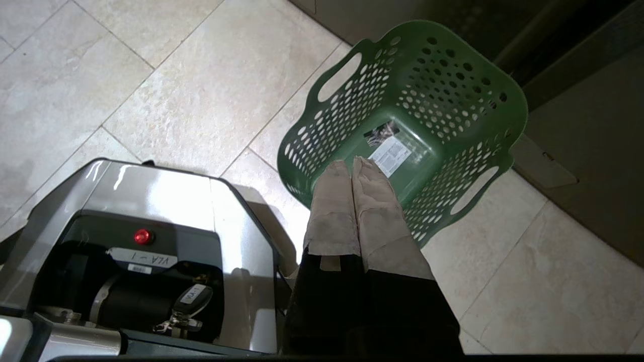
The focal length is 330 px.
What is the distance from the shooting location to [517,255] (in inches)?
31.65

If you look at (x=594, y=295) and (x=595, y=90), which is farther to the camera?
(x=594, y=295)

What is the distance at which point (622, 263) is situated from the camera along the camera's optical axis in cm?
79.5

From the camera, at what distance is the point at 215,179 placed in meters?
0.574

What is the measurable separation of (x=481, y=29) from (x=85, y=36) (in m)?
1.006

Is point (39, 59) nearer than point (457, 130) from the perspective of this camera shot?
No

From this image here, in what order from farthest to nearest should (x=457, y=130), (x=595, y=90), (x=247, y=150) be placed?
1. (x=247, y=150)
2. (x=457, y=130)
3. (x=595, y=90)

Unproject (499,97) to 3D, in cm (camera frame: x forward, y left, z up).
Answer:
(53.8, -29.5, 14.2)

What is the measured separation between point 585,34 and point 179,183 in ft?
2.235

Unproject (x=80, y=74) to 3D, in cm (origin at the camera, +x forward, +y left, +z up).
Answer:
(87.8, 66.4, 29.4)

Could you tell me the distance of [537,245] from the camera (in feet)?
2.648

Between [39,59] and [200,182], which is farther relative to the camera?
[39,59]

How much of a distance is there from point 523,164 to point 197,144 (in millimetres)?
819

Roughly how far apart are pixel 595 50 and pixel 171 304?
2.596 ft

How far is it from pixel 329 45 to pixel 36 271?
803 mm

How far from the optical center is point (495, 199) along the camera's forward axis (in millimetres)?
828

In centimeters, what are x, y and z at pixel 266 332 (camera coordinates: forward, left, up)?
(53.5, 9.3, -24.9)

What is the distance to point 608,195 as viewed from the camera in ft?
2.169

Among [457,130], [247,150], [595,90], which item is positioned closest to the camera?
[595,90]

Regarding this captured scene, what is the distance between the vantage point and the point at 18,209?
821 mm

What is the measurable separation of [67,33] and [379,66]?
88.9 centimetres

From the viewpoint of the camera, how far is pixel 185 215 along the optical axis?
0.564 m

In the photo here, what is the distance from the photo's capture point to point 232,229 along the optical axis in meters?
0.560
